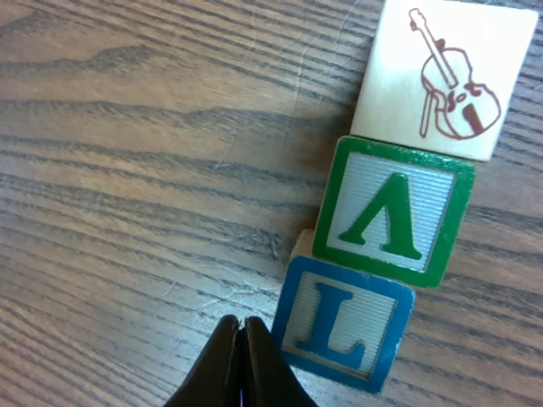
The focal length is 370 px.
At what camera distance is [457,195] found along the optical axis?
8.2 cm

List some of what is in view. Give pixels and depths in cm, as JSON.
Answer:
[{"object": "picture block", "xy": [444, 83], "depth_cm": 7.9}]

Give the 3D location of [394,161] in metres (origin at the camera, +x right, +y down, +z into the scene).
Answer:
(0.027, -0.009, 0.083)

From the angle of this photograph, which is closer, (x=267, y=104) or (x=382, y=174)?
(x=382, y=174)

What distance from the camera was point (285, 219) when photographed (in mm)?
122

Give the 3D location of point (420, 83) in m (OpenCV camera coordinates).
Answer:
(0.031, -0.025, 0.080)

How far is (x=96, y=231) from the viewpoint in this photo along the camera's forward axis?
0.446 ft

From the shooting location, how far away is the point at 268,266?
0.125m

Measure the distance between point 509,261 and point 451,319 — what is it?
24 millimetres

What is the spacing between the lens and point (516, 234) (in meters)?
0.110

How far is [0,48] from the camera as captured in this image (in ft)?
0.434

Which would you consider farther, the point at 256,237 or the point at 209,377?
the point at 256,237

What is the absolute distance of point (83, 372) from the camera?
0.482 ft

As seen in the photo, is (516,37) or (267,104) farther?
(267,104)

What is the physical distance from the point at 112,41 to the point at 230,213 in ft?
0.240

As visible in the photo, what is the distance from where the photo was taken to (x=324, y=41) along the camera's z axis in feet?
0.366

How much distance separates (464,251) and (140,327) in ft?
0.378

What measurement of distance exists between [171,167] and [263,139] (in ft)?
0.112
